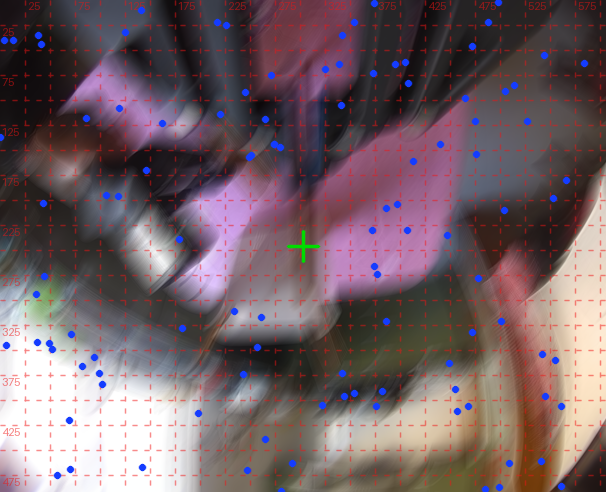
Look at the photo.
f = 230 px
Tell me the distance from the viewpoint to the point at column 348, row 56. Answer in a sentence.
Along the camera's viewing axis, the point at column 348, row 56 is 0.2 m out.
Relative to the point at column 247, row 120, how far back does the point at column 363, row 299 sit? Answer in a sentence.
Relative to the camera, the point at column 363, row 299 is deeper than the point at column 247, row 120 by 1.8 m.
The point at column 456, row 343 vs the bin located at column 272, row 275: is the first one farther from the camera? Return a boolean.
true
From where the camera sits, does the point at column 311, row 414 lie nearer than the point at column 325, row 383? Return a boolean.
false
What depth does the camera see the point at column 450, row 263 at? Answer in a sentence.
Along the camera's viewing axis, the point at column 450, row 263 is 1.5 m out.
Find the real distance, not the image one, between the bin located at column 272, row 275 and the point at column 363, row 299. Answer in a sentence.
The distance separating the bin located at column 272, row 275 and the point at column 363, row 299 is roughly 1.7 m.
